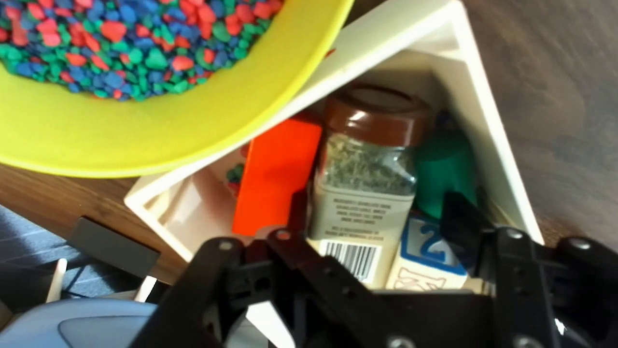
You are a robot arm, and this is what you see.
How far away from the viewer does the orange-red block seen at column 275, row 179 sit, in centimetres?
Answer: 16.0
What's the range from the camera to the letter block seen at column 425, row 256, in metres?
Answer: 0.158
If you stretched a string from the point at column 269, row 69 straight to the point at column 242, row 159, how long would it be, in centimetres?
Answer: 7.8
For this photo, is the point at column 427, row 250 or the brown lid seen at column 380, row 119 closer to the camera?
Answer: brown lid seen at column 380, row 119
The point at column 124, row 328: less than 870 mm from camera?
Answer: Nope.
